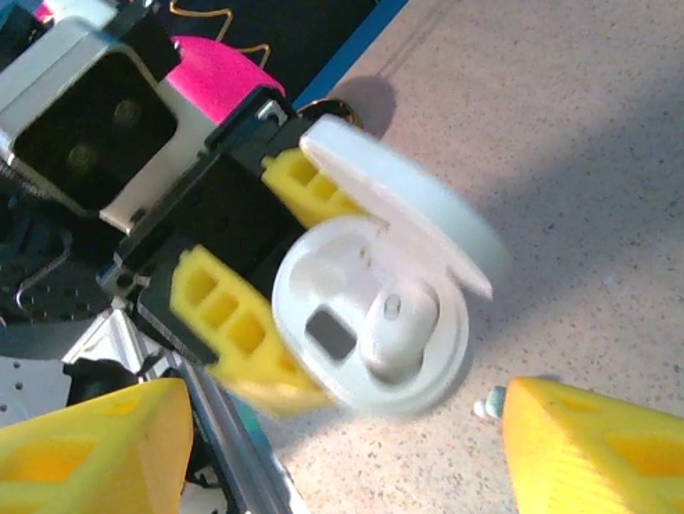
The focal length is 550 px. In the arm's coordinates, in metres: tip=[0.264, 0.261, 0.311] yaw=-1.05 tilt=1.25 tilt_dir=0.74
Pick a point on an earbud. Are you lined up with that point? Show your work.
Earbud: pixel (398, 331)
Spot straight below the gripper: below the image
Gap right in the image ≈ 0.000 m
Gap up in the image ≈ 0.024 m
Image right, in the arm's axes = (cos(yaw), sin(yaw)) = (cos(-1.05), sin(-1.05)) = (0.498, -0.867)
Image up, in the arm's axes = (-sin(yaw), cos(yaw)) = (0.867, 0.498)
Move = gap right · image right + gap up · image up = 0.000 · (0.498, -0.867) + 0.024 · (0.867, 0.498) = (0.021, 0.012) m
Goal = tip + move = (0.264, 0.261) + (0.021, 0.012) = (0.285, 0.273) m
Distance to move = √(0.021² + 0.012²) = 0.024 m
Lined up (within 0.02 m)? 0.024 ≥ 0.02, so no
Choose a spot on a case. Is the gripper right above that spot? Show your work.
Case: pixel (371, 310)
Spot straight below the gripper: below the image
Gap right in the image ≈ -0.006 m
Gap up in the image ≈ 0.031 m
Image right, in the arm's axes = (cos(yaw), sin(yaw)) = (cos(-1.05), sin(-1.05)) = (0.498, -0.867)
Image up, in the arm's axes = (-sin(yaw), cos(yaw)) = (0.867, 0.498)
Move = gap right · image right + gap up · image up = -0.006 · (0.498, -0.867) + 0.031 · (0.867, 0.498) = (0.024, 0.021) m
Goal = tip + move = (0.264, 0.261) + (0.024, 0.021) = (0.288, 0.282) m
Distance to move = √(0.024² + 0.021²) = 0.032 m
Lined up (within 0.02 m)? 0.032 ≥ 0.02, so no
